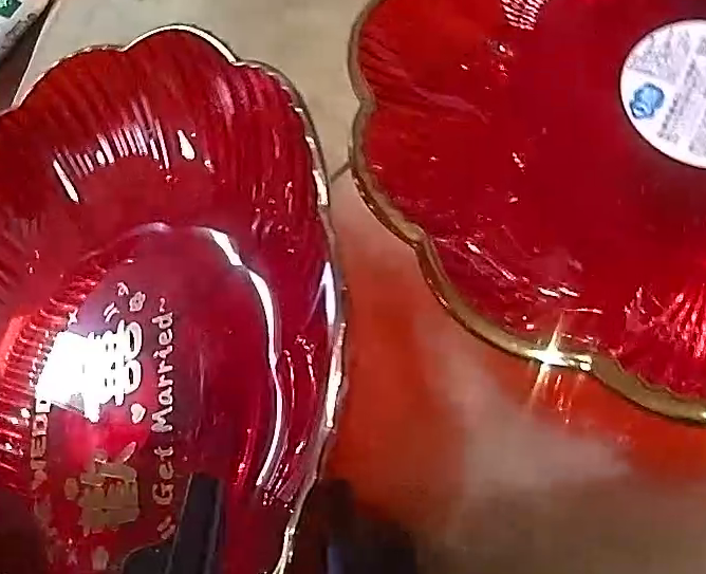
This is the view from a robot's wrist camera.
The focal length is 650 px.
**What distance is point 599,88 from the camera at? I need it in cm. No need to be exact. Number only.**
14

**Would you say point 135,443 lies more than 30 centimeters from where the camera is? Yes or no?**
no

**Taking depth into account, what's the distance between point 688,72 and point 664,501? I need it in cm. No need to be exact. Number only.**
10

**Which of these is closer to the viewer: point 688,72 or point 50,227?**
point 688,72

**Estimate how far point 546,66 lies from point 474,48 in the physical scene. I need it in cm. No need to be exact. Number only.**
2

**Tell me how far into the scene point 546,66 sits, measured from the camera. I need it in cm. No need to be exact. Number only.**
15

